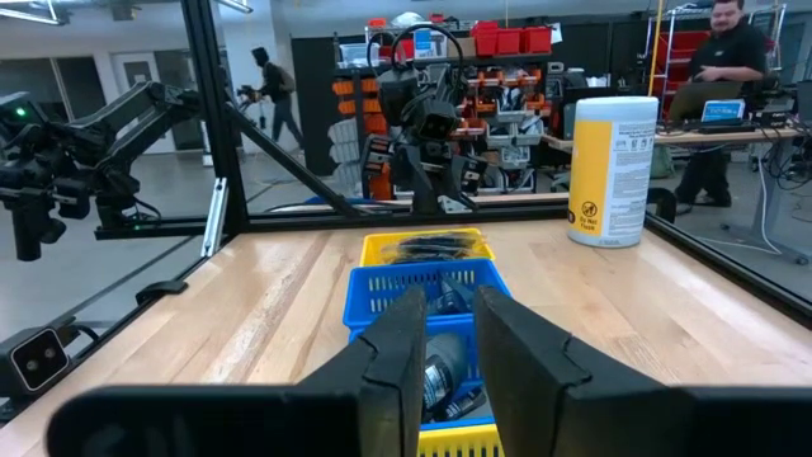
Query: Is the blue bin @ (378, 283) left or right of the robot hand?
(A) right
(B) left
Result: (B)
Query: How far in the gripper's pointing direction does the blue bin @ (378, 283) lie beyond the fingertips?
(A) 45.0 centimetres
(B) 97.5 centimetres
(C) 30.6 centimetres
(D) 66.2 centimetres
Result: (C)
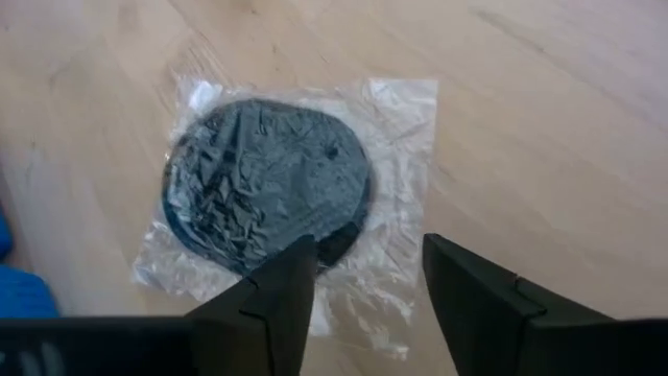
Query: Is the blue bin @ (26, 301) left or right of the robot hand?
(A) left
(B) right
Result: (A)
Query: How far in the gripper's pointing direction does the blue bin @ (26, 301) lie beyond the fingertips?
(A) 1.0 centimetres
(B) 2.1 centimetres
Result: (B)
